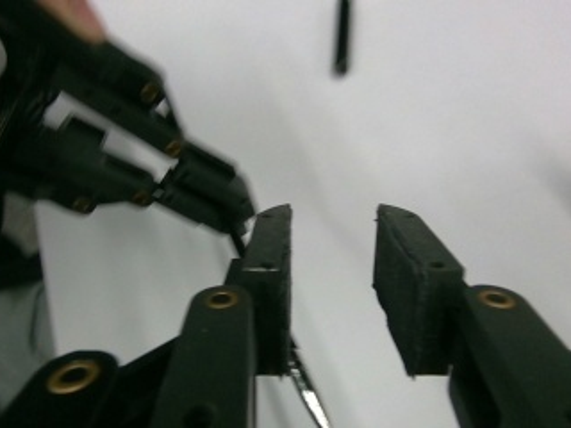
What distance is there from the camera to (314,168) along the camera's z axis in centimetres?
25.0

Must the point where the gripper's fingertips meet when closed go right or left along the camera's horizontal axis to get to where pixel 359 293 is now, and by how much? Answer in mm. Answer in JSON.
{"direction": "right", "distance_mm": 28}

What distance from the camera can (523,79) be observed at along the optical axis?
0.263 meters

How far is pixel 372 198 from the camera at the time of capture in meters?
0.236

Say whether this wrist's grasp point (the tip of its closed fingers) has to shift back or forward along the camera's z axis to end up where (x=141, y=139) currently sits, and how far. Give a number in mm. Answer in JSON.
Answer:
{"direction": "forward", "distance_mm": 34}

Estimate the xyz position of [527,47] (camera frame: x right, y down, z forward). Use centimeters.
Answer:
(17.7, -12.2, 27.5)

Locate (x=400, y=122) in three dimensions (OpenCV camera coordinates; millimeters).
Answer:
(78, -62, 258)

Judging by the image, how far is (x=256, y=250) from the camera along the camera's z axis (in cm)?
8.6

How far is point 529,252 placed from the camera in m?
0.212

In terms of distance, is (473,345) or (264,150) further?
(264,150)

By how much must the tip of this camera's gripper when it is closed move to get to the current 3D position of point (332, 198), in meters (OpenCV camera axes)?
(0.016, -0.018, 0.127)

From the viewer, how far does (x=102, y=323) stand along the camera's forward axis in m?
0.220

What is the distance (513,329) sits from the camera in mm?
61

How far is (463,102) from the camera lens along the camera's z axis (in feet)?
0.853

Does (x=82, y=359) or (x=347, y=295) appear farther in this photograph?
(x=347, y=295)

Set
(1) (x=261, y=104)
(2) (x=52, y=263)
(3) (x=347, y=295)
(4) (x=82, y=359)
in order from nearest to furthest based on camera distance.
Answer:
(4) (x=82, y=359) < (3) (x=347, y=295) < (2) (x=52, y=263) < (1) (x=261, y=104)

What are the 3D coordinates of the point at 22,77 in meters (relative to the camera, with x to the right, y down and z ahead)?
(-0.082, -0.043, 0.123)

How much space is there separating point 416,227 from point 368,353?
0.129m

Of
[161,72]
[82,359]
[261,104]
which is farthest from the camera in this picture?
[161,72]

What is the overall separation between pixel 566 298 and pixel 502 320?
0.179 m

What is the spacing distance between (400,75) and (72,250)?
24.9 cm

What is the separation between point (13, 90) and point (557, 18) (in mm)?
350

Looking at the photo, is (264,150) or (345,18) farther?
(345,18)

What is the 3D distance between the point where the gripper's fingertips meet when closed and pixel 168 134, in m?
0.078

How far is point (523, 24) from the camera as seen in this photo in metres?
0.285

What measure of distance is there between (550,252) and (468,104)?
0.363 feet

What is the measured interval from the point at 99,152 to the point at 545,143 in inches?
10.06
